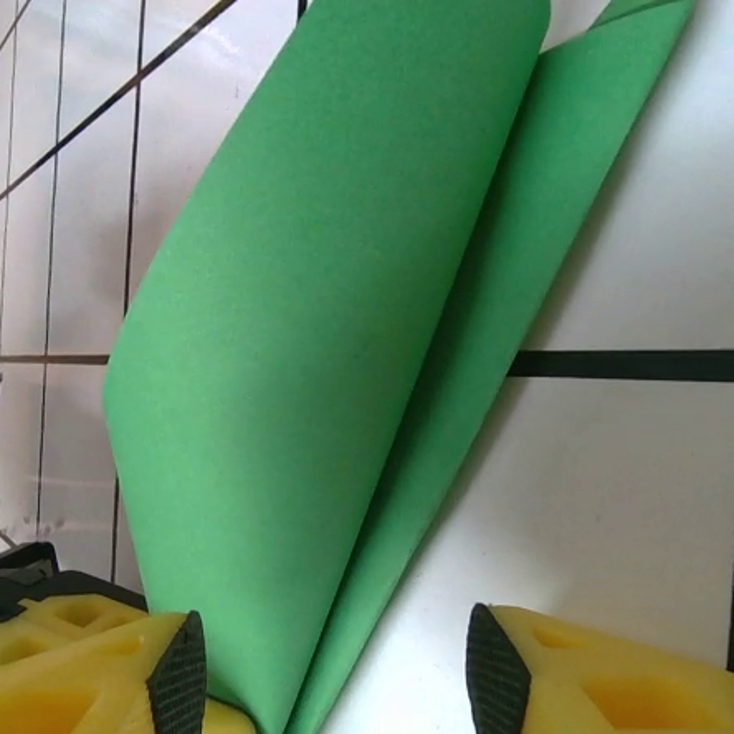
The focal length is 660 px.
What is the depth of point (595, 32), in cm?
9.2
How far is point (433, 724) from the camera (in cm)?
11.3
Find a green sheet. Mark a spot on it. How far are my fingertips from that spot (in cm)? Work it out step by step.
Where the fingertips would meet: pixel (337, 644), depth ≈ 9.3 cm
Green sheet: pixel (344, 288), depth ≈ 9.2 cm
Forward = object depth - fingertip depth = 9.2 - 9.3 = -0.1 cm
Right of the fingertips ≈ 0.1 cm
Down from the fingertips ≈ -5.1 cm
Distance = √(forward² + right² + down²) = √((-0.1)² + 0.1² + (-5.1)²) = 5.1 cm
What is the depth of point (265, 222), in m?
0.089
